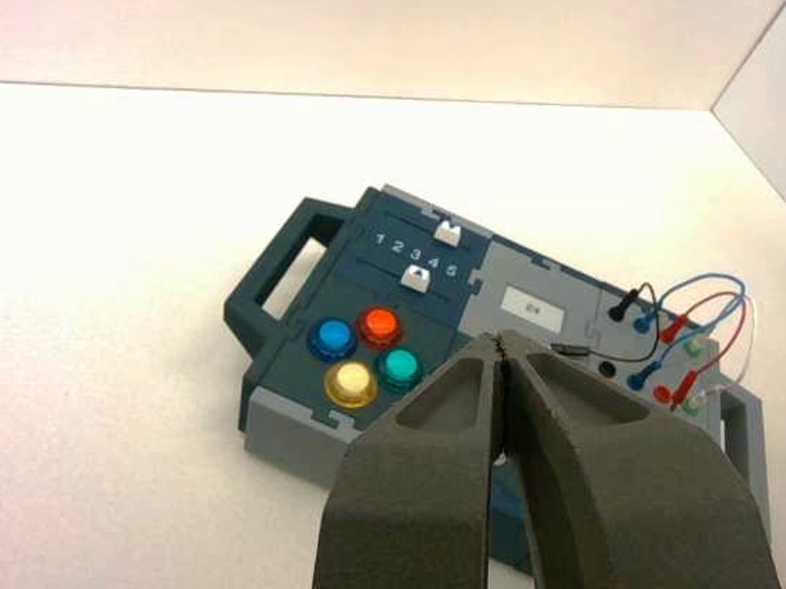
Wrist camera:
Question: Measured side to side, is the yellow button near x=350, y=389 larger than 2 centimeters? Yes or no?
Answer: Yes.

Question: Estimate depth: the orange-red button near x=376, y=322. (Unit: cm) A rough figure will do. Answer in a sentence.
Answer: In camera coordinates, the orange-red button near x=376, y=322 has a depth of 41 centimeters.

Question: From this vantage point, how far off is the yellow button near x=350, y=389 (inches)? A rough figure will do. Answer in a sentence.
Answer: The distance between the lens and the yellow button near x=350, y=389 is 15 inches.

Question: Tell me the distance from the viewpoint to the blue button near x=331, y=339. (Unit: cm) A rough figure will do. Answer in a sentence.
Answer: Along the camera's viewing axis, the blue button near x=331, y=339 is 39 centimeters out.

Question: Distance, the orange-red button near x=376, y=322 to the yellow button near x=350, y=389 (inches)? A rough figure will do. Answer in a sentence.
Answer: Measured in 3D, the distance from the orange-red button near x=376, y=322 to the yellow button near x=350, y=389 is 2 inches.

